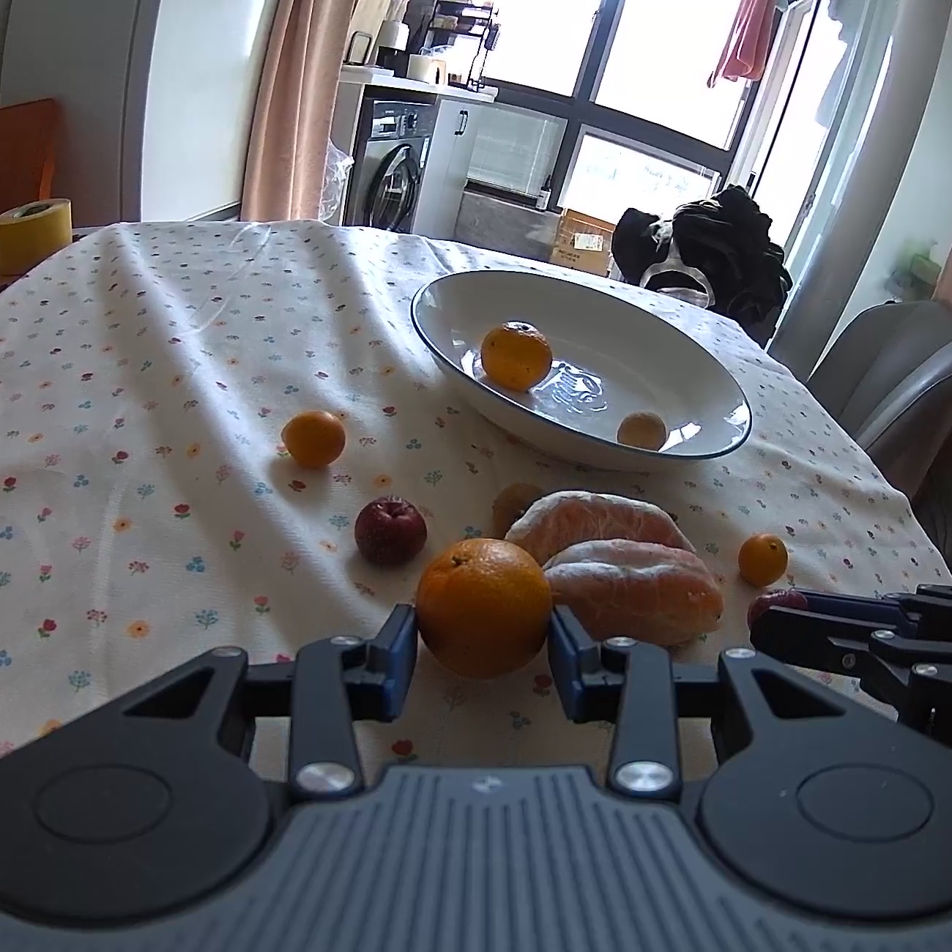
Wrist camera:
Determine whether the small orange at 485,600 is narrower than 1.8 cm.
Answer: nope
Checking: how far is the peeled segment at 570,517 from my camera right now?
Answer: roughly 19.0 cm
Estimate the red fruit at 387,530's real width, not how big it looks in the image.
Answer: roughly 2.6 cm
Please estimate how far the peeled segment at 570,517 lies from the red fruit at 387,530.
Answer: roughly 6.5 cm
